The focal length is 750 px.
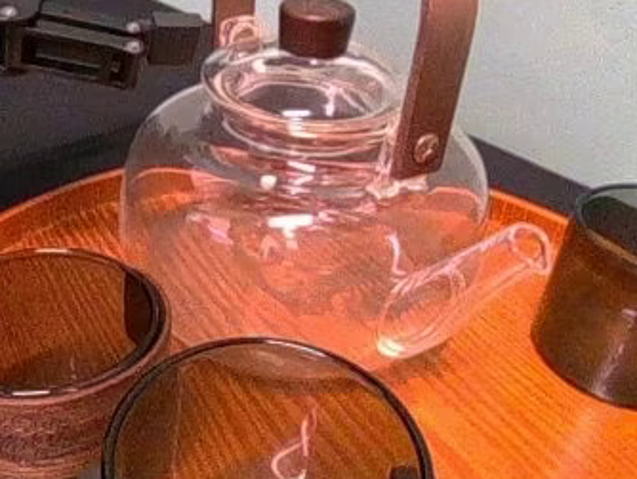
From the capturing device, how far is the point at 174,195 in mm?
260

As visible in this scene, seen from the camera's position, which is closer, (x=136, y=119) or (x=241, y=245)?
(x=241, y=245)

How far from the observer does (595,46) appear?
43.9 centimetres

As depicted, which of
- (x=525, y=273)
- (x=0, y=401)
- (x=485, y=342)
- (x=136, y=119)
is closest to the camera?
(x=0, y=401)

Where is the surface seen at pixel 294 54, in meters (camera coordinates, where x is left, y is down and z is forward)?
(0.009, -0.066, 0.270)

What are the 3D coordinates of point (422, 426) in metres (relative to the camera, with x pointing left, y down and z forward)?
(-0.036, 0.066, 0.268)

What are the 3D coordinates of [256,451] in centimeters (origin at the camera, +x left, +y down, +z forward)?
(1.6, 5.5, 19.1)

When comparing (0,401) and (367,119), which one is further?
(367,119)

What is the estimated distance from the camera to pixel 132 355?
0.617ft

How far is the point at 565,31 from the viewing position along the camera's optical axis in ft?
1.473

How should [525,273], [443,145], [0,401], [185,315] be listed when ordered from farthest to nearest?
[185,315] → [443,145] → [525,273] → [0,401]

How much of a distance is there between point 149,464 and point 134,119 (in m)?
0.334

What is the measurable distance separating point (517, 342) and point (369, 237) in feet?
0.334

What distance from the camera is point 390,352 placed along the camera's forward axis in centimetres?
26.2

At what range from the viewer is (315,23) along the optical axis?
259mm

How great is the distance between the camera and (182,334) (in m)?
0.272

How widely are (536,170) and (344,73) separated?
9.15 inches

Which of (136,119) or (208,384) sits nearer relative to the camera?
(208,384)

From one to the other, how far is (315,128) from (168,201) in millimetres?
57

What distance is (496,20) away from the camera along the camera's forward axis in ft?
1.565

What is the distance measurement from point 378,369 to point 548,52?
0.269 m

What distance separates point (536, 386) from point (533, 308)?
0.167 ft

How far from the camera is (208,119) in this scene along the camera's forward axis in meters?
0.270
